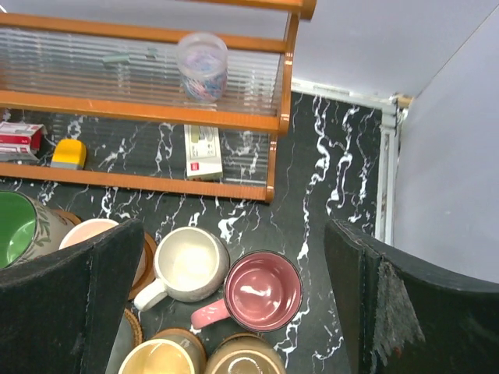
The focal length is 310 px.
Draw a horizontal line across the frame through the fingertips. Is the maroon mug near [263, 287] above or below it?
below
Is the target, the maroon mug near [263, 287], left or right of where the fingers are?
right
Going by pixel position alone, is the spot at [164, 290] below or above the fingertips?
below
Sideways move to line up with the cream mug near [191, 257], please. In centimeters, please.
left 7.5 cm
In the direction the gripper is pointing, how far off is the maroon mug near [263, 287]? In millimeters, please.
92 mm
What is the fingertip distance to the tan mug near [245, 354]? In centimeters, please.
24.8 cm
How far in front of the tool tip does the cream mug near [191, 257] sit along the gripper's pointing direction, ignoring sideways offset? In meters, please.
0.128 m
